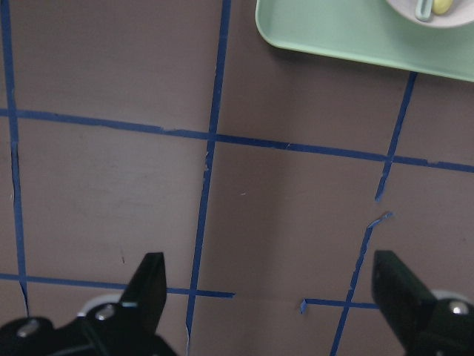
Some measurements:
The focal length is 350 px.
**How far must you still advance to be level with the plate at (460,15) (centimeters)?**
28.3 cm ahead.

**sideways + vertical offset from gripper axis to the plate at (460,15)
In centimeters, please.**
Move 23.2 cm right and 17.1 cm up.

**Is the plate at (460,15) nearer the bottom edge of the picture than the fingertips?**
No.

